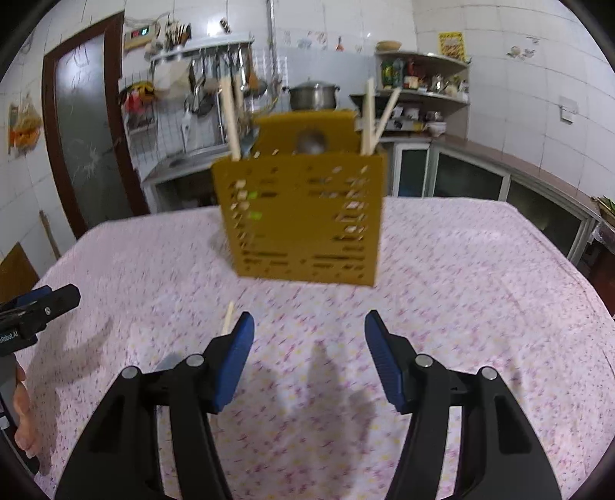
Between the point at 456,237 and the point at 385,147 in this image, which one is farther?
the point at 385,147

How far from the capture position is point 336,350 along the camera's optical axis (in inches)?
6.88

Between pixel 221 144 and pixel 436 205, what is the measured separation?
3.725 feet

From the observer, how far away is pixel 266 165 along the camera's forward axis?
18.3 centimetres

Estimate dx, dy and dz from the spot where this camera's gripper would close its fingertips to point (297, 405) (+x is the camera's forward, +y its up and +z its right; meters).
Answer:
(0.009, -0.068, -0.008)

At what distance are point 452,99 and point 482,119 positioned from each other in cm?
28.3

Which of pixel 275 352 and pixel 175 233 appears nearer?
pixel 275 352

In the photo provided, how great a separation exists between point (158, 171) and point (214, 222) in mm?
714

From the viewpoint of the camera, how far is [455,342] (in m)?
0.16

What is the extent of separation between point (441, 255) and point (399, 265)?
0.06m

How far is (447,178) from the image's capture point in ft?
3.97

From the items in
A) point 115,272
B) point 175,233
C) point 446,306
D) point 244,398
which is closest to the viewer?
point 244,398

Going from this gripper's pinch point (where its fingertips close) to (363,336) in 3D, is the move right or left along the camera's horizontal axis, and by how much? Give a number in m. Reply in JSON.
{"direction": "right", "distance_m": 0.045}

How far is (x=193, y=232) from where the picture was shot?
1.132 ft

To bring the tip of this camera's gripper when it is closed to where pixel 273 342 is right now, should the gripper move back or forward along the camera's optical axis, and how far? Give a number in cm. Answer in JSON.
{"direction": "forward", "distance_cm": 5.5}

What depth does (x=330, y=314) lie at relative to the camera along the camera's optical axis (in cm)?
20.6

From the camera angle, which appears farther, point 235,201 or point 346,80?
point 346,80

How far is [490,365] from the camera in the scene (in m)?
0.14

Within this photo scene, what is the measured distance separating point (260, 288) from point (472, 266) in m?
0.25

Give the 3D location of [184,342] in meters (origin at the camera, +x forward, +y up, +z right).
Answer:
(0.182, -0.081, -0.112)

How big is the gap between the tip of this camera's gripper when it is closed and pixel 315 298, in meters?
0.09

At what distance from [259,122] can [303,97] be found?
97.9 centimetres

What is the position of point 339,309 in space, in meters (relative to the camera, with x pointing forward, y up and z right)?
(0.210, -0.051, 0.029)

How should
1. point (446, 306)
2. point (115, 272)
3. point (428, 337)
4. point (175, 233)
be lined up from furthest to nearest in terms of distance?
point (175, 233), point (115, 272), point (446, 306), point (428, 337)

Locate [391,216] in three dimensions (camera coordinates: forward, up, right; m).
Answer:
(0.344, 0.055, 0.128)

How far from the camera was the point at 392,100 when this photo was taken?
0.20 m

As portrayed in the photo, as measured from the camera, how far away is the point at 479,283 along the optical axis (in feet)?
0.70
